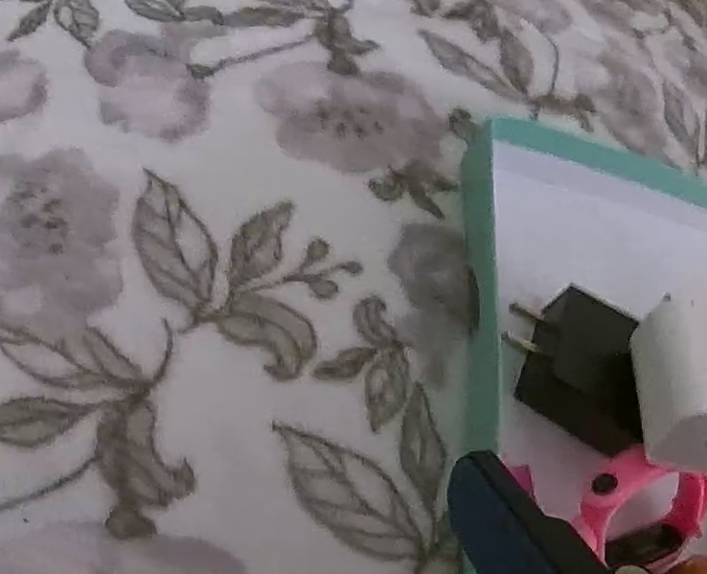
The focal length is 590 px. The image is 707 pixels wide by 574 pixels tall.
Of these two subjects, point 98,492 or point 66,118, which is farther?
point 66,118

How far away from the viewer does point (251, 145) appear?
8.42 inches

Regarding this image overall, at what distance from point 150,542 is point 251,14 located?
0.713ft

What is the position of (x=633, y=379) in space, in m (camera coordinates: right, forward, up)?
(0.097, 0.183, -0.030)

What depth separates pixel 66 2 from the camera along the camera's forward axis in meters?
0.221

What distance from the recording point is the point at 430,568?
6.71 inches

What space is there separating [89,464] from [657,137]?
31.3 cm

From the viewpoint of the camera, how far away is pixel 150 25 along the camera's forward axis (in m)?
0.227

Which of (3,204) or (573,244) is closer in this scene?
(3,204)

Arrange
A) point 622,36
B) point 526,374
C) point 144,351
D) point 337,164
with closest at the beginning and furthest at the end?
point 144,351 → point 526,374 → point 337,164 → point 622,36

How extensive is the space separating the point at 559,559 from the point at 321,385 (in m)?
0.113

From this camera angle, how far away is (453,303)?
0.691ft

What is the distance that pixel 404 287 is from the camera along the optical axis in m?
0.207

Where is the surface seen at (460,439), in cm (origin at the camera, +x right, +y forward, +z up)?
(3.7, 19.0, -5.0)

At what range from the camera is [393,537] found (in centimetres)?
17.1

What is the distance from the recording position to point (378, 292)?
0.203 meters

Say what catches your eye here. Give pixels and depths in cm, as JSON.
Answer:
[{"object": "floral bedspread", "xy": [30, 205], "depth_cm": 17.9}, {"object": "tray", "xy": [475, 301], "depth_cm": 20.3}]

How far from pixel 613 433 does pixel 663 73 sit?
258mm
